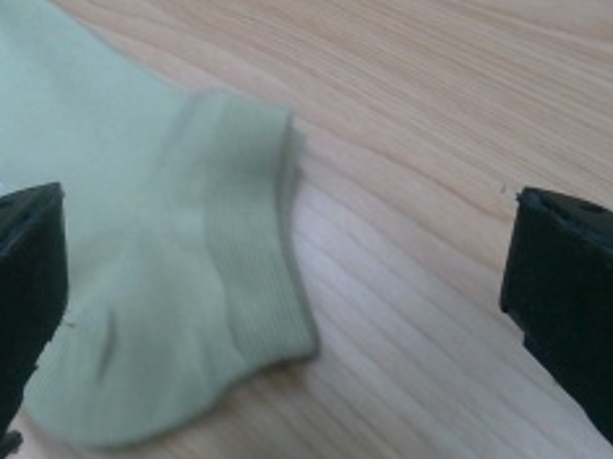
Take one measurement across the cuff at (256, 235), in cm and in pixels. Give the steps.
Real size ≈ 6.8 cm
Edge pixels: (244, 98), (269, 363)
Size in the image = √((269 - 244)² + (363 - 98)²) = 266 px
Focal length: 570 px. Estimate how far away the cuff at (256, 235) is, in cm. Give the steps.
Depth = focal length · real size / size in the image = 570 · 6.8 / 266 = 14.6 cm
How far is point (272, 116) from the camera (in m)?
0.149
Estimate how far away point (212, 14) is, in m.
0.211
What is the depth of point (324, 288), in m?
0.148
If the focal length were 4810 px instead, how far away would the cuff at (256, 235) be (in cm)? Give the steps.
Depth = focal length · real size / size in the image = 4810 · 6.8 / 266 = 123.0 cm
